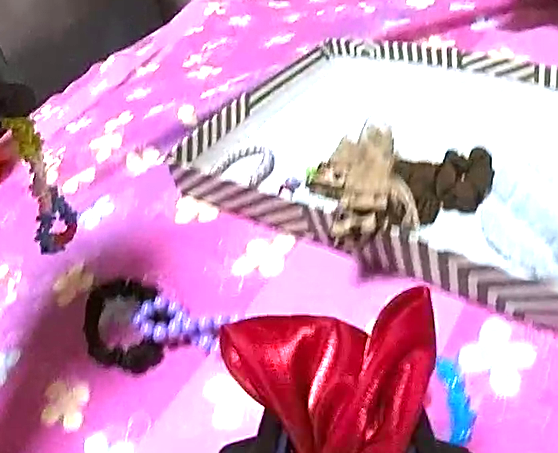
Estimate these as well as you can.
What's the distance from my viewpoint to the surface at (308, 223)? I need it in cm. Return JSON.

{"result_cm": 29.9}

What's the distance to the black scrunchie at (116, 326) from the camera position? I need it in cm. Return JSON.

{"result_cm": 30.8}

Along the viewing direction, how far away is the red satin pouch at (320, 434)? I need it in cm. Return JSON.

{"result_cm": 9.3}

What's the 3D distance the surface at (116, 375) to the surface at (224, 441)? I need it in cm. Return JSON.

{"result_cm": 8.9}

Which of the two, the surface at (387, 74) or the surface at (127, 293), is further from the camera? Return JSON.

{"result": "surface at (387, 74)"}

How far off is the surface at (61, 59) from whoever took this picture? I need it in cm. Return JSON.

{"result_cm": 127.2}

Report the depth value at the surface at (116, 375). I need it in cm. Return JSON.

{"result_cm": 27.7}

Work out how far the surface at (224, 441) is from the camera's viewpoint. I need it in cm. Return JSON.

{"result_cm": 22.6}

